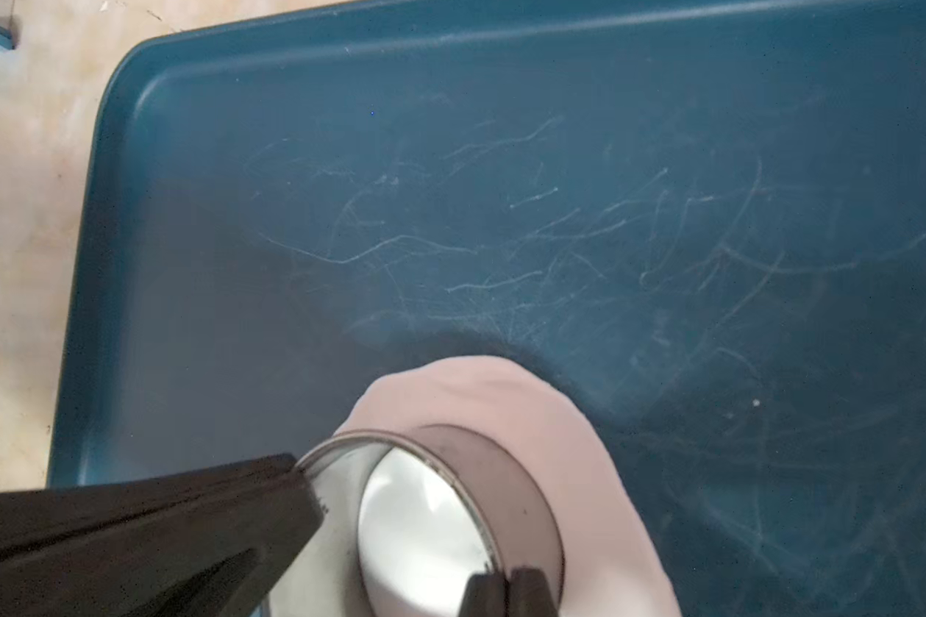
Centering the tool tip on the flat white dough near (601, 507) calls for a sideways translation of 2.3cm right.
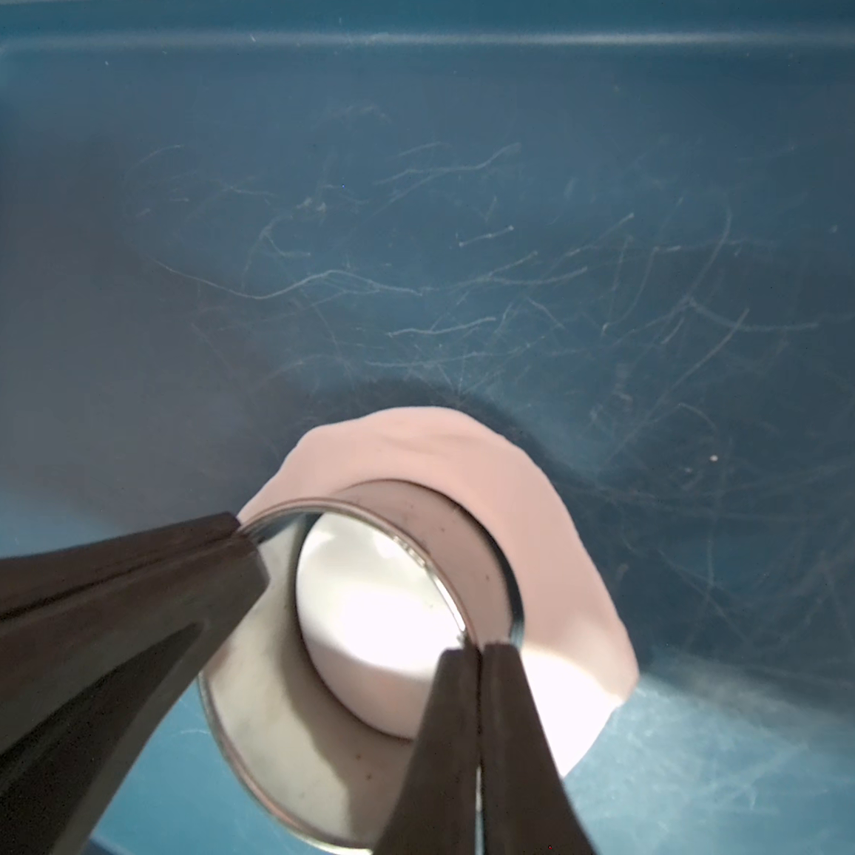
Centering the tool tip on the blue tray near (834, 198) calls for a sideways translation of 7.0cm right.
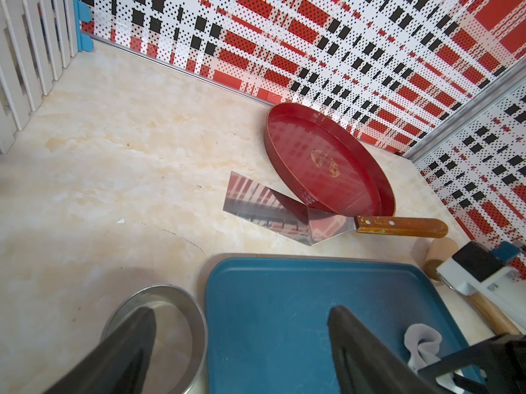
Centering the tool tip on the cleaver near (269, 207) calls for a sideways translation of 4.3cm right.
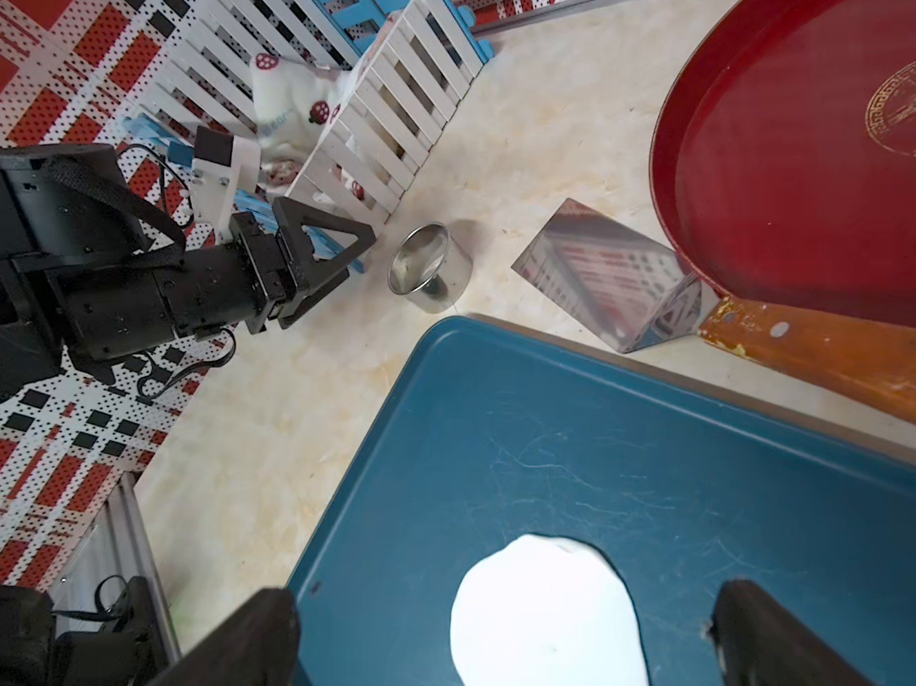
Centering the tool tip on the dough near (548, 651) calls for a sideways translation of 2.5cm right.
